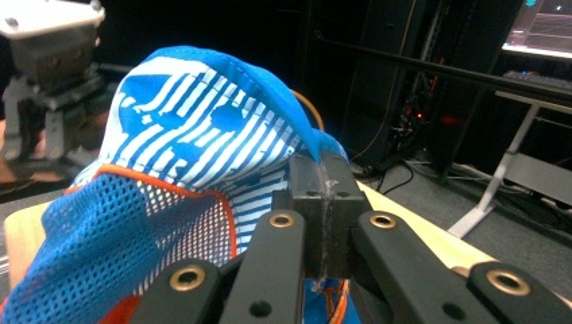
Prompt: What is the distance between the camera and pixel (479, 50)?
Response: around 60.1 inches

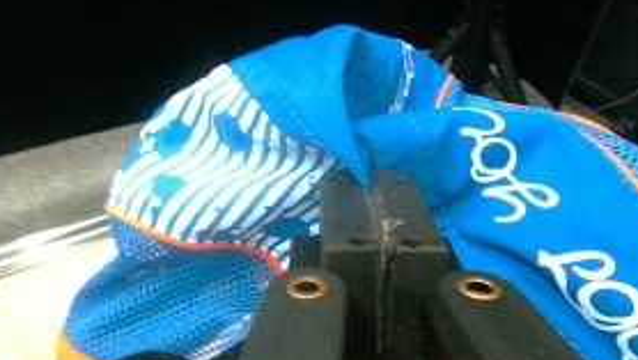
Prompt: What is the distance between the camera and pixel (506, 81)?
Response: around 55.3 inches

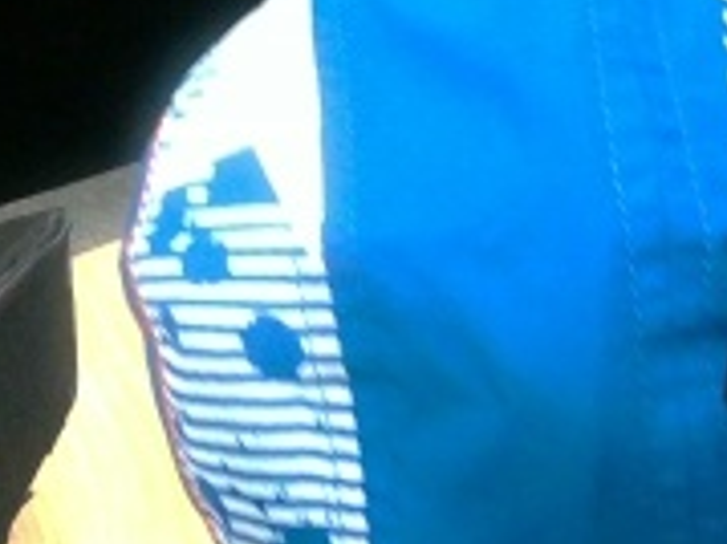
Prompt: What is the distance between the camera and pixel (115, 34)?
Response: around 50.6 inches

